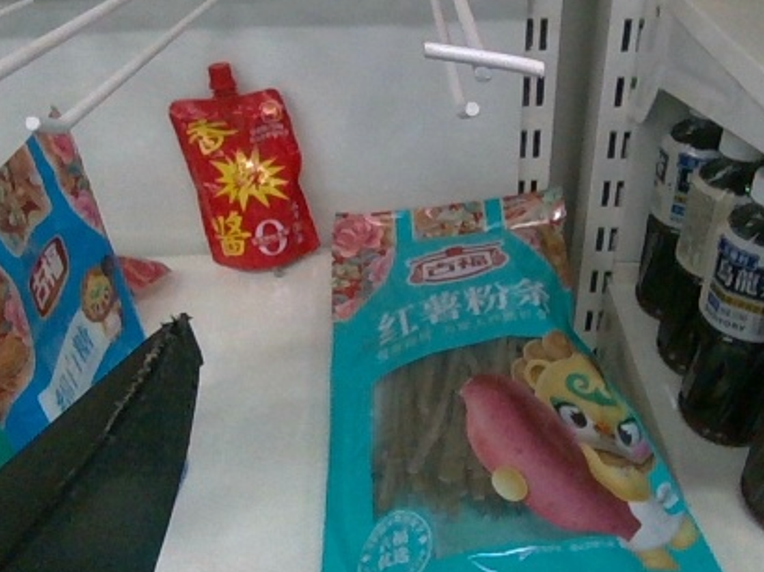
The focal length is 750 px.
the teal packet at (504, 427) L-R distance from jaws: 3.3 centimetres right
the teal packet at (504, 427) height off gripper centerline, wrist view: 26.7 centimetres down
remaining stroke from the gripper tips to the teal packet at (504, 427): 22.1 centimetres
